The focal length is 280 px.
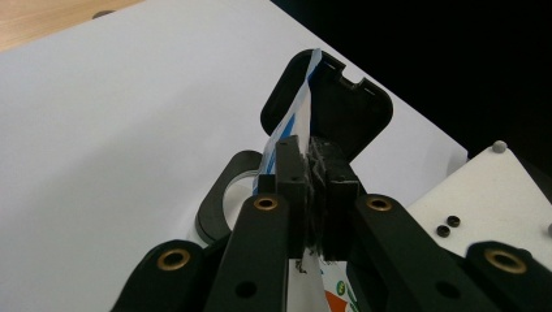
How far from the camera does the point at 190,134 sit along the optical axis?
0.962ft

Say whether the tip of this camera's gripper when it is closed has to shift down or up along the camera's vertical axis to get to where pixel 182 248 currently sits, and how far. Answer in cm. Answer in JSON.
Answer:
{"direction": "down", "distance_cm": 1.9}

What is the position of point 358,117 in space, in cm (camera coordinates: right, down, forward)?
(5.2, -2.5, 17.9)

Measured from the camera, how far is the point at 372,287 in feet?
0.23

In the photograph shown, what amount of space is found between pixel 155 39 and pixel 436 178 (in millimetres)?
421

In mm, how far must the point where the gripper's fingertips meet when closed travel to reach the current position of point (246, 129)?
220

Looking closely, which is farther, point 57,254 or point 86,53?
point 86,53

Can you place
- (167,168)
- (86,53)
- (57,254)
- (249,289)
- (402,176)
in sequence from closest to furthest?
(249,289)
(57,254)
(167,168)
(86,53)
(402,176)

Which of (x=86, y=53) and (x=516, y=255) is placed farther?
(x=86, y=53)

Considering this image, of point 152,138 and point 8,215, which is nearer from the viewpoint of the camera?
point 8,215

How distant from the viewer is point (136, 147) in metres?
0.27

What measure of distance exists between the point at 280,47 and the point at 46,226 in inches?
13.94

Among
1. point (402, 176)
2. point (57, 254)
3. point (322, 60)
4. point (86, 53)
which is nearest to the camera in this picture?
point (322, 60)

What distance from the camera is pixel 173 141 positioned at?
0.928 feet

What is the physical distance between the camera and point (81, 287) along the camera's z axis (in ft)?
0.65

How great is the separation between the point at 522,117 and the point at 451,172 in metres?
0.22

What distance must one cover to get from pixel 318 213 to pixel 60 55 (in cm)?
32.8

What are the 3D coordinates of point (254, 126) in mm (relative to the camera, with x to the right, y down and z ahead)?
(-25, -34, 330)

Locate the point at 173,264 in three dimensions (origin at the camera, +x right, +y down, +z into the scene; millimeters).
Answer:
(-22, 23, 60)

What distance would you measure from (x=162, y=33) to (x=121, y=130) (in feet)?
0.51

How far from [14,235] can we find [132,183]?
8.2 cm

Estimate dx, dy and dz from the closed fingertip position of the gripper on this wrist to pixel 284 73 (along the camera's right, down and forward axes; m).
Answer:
(-0.004, -0.055, 0.071)

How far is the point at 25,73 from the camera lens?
26.2 centimetres

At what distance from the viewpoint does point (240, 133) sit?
1.043ft

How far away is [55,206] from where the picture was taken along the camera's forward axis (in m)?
0.22

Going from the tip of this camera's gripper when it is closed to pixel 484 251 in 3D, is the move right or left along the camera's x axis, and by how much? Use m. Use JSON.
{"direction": "right", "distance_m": 0.037}

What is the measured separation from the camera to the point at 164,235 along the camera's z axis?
236 mm
